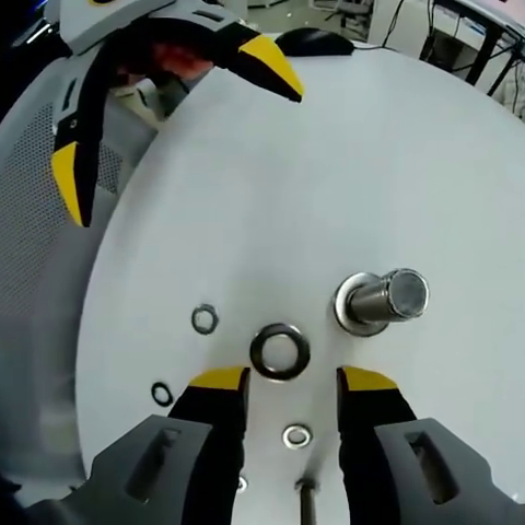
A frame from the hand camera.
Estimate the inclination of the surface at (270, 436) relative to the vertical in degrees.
90
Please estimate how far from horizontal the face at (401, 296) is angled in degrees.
5
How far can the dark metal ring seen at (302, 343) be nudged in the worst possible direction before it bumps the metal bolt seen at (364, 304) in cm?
2.1
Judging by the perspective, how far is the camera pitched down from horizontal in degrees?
73
